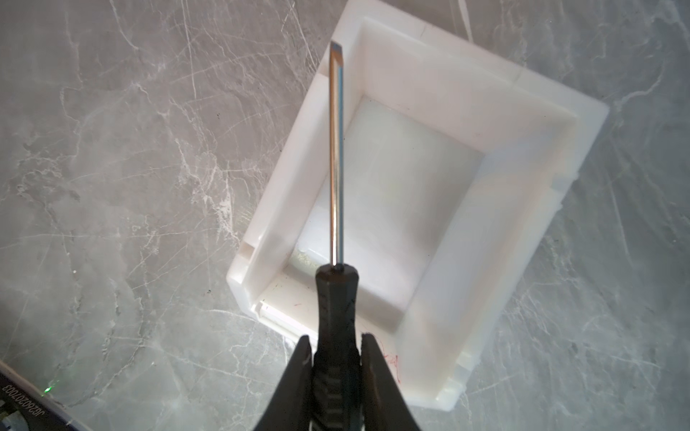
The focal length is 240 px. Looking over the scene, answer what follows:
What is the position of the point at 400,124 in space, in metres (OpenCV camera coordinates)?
(0.047, -0.060, 0.183)

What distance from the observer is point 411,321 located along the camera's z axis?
6.67 inches

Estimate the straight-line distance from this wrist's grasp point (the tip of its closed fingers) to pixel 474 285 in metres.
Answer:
0.07

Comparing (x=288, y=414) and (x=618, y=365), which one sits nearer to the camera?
(x=288, y=414)

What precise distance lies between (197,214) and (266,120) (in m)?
0.09

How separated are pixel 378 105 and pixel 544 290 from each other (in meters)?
0.18

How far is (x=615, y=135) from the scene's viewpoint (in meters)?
0.17

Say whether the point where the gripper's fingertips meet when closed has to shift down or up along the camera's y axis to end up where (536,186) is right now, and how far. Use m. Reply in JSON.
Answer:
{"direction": "up", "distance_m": 0.060}

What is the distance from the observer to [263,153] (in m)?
0.20

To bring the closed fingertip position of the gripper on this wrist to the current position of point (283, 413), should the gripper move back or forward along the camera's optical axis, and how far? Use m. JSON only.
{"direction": "back", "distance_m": 0.034}

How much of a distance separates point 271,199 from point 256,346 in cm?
14.5

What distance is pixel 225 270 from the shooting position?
20.3 centimetres

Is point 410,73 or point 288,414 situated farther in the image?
point 410,73

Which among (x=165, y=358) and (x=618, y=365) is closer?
(x=618, y=365)

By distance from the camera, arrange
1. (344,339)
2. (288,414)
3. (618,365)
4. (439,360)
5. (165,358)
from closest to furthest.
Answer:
(288,414), (344,339), (439,360), (618,365), (165,358)

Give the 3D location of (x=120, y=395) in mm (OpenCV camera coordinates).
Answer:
(-195, 156, 216)

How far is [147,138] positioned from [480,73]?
0.809 feet

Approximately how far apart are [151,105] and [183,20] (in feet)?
0.23

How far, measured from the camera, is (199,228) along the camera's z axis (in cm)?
20.4

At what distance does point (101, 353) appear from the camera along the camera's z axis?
0.22 meters

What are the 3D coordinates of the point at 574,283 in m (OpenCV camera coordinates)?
(0.171, 0.051, 0.175)

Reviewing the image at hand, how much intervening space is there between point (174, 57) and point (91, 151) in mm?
108

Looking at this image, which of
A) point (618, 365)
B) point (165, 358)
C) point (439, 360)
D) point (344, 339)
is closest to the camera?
point (344, 339)

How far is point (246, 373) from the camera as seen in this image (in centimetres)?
20.4

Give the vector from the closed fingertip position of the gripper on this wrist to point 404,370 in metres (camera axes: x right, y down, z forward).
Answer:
(0.041, 0.040, 0.051)

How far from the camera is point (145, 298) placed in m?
0.21

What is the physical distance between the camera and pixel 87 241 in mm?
216
